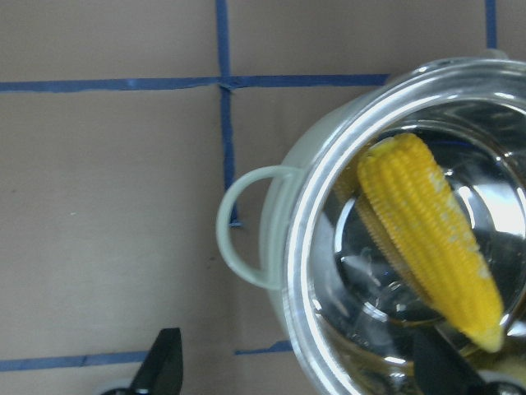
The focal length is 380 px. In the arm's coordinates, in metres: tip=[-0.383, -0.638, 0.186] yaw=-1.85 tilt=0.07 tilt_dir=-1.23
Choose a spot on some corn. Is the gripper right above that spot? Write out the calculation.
Corn: at (404, 185)
Going straight down, the gripper lands at: (277, 282)
Offset right in the image ≈ 0.095 m
Offset up in the image ≈ 0.060 m
Image right, in the arm's axes = (cos(yaw), sin(yaw)) = (cos(-1.85), sin(-1.85)) = (-0.276, -0.961)
Image up, in the arm's axes = (-sin(yaw), cos(yaw)) = (0.961, -0.276)
Move = offset right × image right + offset up × image up = 0.095 × (-0.276, -0.961) + 0.060 × (0.961, -0.276) = (0.031, -0.108) m
Goal = tip + move = (-0.383, -0.638) + (0.031, -0.108) = (-0.352, -0.746) m
Length of the move = √(0.031² + (-0.108)²) = 0.112 m
Lined up (within 0.02 m)? 0.112 ≥ 0.02, so no
